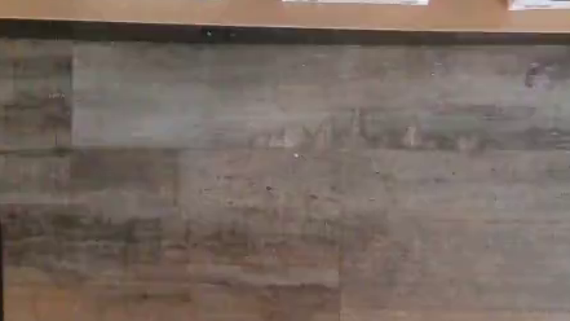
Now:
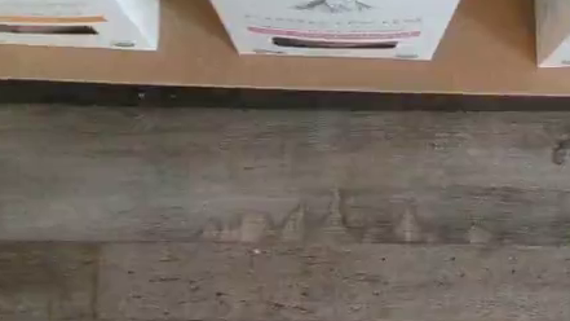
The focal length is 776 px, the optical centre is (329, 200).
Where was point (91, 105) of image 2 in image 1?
[168, 43]
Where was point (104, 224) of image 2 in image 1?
[180, 135]
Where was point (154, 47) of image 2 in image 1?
out of view
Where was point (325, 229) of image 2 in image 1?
[348, 138]
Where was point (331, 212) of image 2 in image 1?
[353, 125]
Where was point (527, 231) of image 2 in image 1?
[505, 139]
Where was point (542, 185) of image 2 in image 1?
[517, 103]
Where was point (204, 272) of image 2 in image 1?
[257, 171]
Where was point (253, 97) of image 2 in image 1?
[293, 36]
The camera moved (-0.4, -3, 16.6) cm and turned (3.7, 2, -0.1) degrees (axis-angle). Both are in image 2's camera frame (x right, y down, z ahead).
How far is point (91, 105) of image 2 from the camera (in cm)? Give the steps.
Match in image 1: (168, 43)
Lens distortion: small
With the camera's turn undone = (168, 43) rotated by (-3.7, -2, 0.1) degrees = (142, 93)
Shift in x = 142 - 91 = 51 px
Pixels from centre = 142 - 329 = -187 px
Depth = (focal length * move right - pixels from centre * move ahead) / shift = (776 * (-0.4) - (-187) * 16.6) / 51 = (-310.4 - (-3104.2)) / 51 = 2793.8 / 51 = 54.8 cm
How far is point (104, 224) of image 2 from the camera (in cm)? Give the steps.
Match in image 1: (180, 135)
Lens distortion: small
With the camera's turn undone = (180, 135) rotated by (-3.7, -2, 0.1) degrees = (152, 185)
Shift in x = 152 - 104 = 48 px
Pixels from centre = 152 - 329 = -177 px
Depth = (focal length * move right - pixels from centre * move ahead) / shift = (776 * (-0.4) - (-177) * 16.6) / 48 = (-310.4 - (-2938.2)) / 48 = 2627.8 / 48 = 54.7 cm
